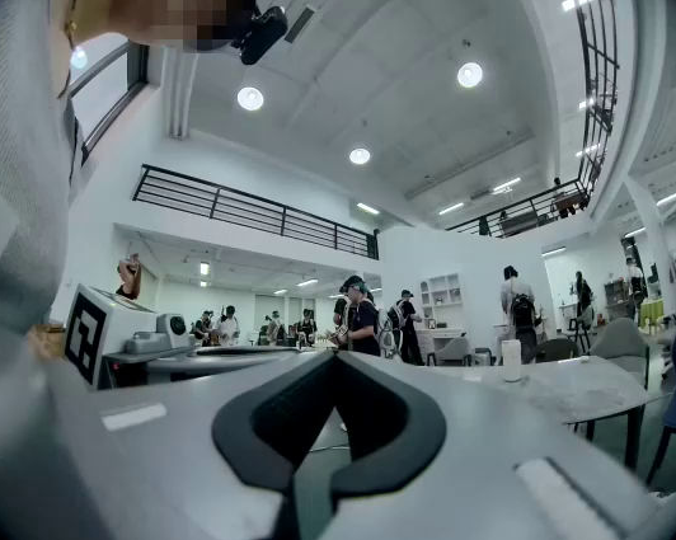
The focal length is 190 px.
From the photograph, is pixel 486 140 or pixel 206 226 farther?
pixel 486 140

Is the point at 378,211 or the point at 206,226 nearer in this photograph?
the point at 206,226

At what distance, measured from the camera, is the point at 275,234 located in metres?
3.88

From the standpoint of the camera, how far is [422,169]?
592.4cm

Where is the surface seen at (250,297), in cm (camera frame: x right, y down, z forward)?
(-345.4, 113.9, 723.4)

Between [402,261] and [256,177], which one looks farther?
[402,261]

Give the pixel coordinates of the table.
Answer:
(586,394)

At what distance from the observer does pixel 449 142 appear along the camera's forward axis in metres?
4.68

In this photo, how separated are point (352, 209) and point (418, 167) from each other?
280.7 centimetres

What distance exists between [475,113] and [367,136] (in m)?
3.12

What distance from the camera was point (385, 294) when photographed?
5.14 m

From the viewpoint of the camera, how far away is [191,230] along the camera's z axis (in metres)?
2.90

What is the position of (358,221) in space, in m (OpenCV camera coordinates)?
(0.787, -1.802, 6.980)

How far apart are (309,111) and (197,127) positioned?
2.74m

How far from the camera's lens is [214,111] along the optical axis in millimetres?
3264

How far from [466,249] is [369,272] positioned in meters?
2.58

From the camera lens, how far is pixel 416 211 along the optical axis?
25.938 feet

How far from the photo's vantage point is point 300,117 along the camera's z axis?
4056 millimetres

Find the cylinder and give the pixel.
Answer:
(510, 356)
